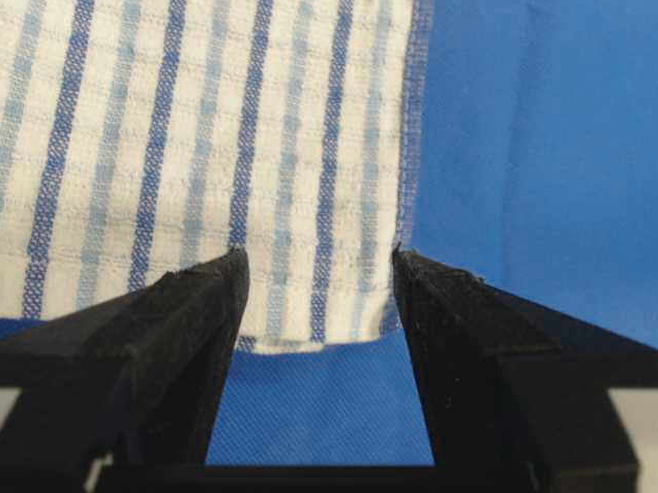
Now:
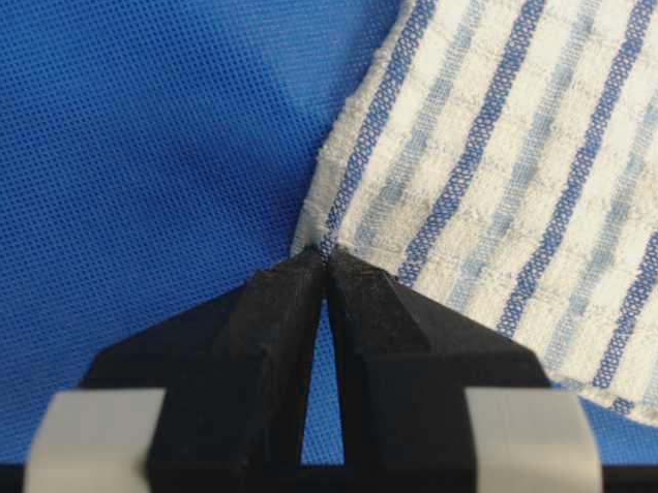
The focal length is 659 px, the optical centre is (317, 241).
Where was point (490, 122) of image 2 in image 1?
[65, 134]
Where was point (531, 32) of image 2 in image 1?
[82, 59]
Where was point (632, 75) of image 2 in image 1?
[179, 80]
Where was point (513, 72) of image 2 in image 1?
[75, 92]
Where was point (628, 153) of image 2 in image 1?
[193, 139]
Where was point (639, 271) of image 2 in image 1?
[227, 229]
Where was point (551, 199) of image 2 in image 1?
[133, 188]
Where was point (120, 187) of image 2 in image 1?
out of view
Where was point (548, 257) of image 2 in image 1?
[145, 235]
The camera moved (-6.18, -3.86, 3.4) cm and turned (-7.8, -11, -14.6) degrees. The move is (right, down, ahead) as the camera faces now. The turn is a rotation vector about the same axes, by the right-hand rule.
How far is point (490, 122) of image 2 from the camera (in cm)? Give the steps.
In image 1: (65, 134)
Lens distortion: small
With the camera's turn undone = (65, 134) rotated by (7.8, 11, 14.6) degrees = (239, 3)
Parallax in x = 239 − 490 = -251 px
Pixels from centre = 239 − 317 = -78 px
Depth = (focal length × move right − pixels from centre × move ahead) / parallax = (659 × (-6.18) − (-78) × 3.4) / (-251) = (-4072.62 − (-265.2)) / (-251) = -3807.42 / (-251) = 15.2 cm
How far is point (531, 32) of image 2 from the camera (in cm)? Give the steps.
In image 1: (82, 59)
Lens distortion: small
With the camera's turn undone = (82, 59) rotated by (7.8, 11, 14.6) degrees = (272, -70)
Parallax in x = 272 − 531 = -259 px
Pixels from centre = 272 − 317 = -45 px
Depth = (focal length × move right − pixels from centre × move ahead) / parallax = (659 × (-6.18) − (-45) × 3.4) / (-259) = (-4072.62 − (-153)) / (-259) = -3919.62 / (-259) = 15.1 cm
